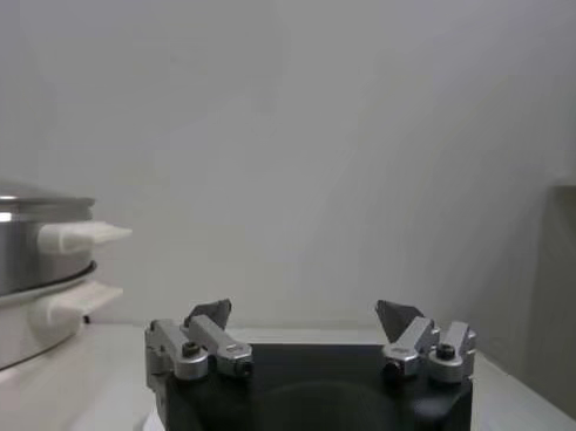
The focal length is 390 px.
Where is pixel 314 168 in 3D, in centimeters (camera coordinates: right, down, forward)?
(4.8, -8.4, 68.0)

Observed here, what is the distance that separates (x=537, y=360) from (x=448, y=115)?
500 millimetres

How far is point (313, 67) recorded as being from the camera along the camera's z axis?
667 mm

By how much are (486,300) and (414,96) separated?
401mm

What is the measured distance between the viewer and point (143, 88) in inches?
25.68

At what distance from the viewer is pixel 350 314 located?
0.699 meters

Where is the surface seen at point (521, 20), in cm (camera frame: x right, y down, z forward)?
(42.0, -35.1, 68.6)

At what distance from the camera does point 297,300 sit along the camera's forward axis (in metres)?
0.692

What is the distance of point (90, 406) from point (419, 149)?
62.0 cm

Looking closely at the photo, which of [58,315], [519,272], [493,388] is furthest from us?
[519,272]

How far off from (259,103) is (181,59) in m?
0.152

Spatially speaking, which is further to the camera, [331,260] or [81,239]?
[331,260]

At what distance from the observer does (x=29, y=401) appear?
0.307 meters

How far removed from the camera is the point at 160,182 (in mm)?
664

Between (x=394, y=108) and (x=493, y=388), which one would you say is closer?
(x=493, y=388)

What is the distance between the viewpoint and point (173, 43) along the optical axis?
25.60 inches

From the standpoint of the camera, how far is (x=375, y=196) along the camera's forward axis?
27.19 inches

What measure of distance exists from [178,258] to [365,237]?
0.334 meters

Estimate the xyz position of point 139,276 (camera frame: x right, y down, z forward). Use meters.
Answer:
(-0.262, 0.108, 0.672)

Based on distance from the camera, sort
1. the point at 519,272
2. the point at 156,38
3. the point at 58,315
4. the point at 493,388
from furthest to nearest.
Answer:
the point at 519,272
the point at 156,38
the point at 493,388
the point at 58,315

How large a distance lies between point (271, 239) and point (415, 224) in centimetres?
26.4

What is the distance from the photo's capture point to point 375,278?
0.700 m

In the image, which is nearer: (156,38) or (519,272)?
(156,38)
